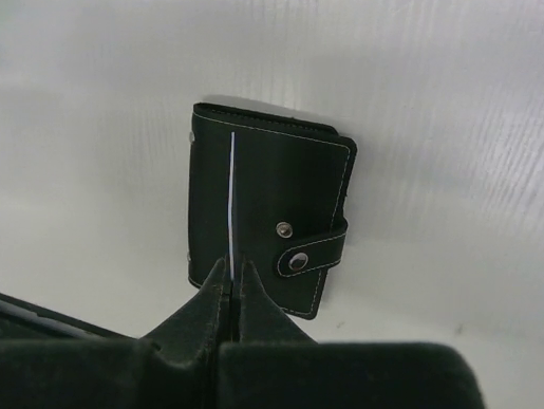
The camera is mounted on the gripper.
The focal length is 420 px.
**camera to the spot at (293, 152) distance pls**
The spot at (293, 152) sits about 19.0 centimetres away.

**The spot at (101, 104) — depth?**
The depth is 22.4 centimetres.

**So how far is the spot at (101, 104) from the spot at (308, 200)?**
They're about 12.6 centimetres apart.

